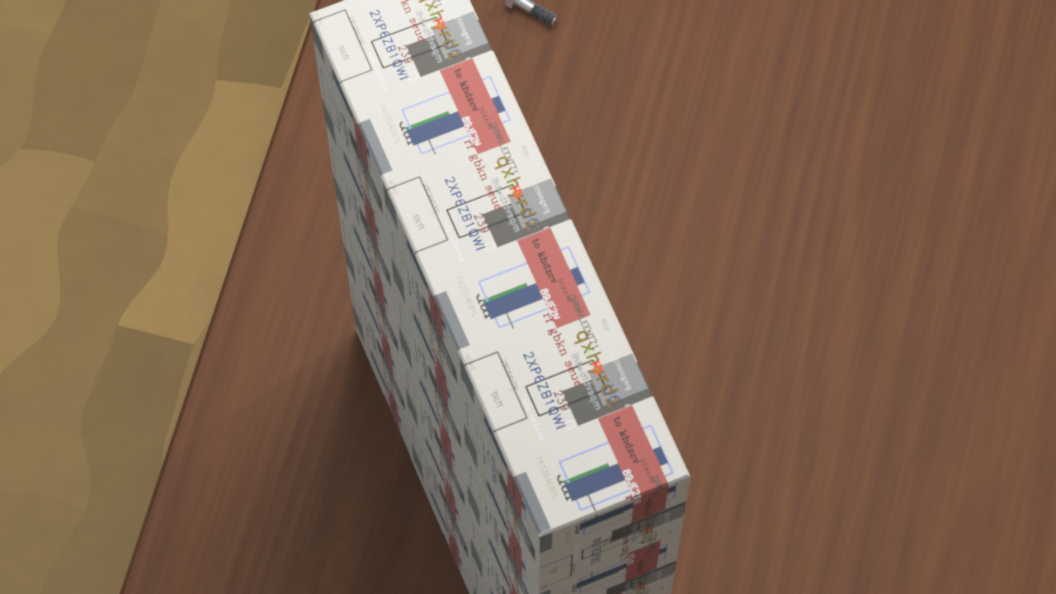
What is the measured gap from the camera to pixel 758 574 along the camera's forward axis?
121.6cm

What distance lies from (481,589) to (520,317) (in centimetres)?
23.9

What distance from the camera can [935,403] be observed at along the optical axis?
1243 mm

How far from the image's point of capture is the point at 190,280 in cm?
196.7

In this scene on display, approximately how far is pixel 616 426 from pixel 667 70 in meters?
0.400

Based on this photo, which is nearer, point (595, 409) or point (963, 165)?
point (595, 409)

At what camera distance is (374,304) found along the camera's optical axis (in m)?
1.137

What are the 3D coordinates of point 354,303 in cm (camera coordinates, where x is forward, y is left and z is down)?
(121.6, 7.2, 0.3)

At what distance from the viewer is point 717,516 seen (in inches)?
48.22

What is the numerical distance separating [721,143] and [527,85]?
0.292 feet

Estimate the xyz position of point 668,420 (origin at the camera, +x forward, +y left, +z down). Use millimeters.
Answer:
(1240, -59, 52)

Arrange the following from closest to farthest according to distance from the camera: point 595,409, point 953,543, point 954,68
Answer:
point 595,409
point 953,543
point 954,68

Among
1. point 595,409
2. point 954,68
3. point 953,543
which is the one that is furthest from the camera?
point 954,68

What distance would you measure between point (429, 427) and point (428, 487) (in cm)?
9.7

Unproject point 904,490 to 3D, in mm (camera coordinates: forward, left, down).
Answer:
(1229, -157, 81)

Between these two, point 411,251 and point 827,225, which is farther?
point 827,225

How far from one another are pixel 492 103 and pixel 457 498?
0.200 m

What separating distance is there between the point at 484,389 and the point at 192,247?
106.6cm

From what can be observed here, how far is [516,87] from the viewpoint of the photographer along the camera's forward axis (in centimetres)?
129.8

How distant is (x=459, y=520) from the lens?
1.137 m

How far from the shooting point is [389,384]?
3.937 feet

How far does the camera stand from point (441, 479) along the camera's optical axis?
44.98 inches
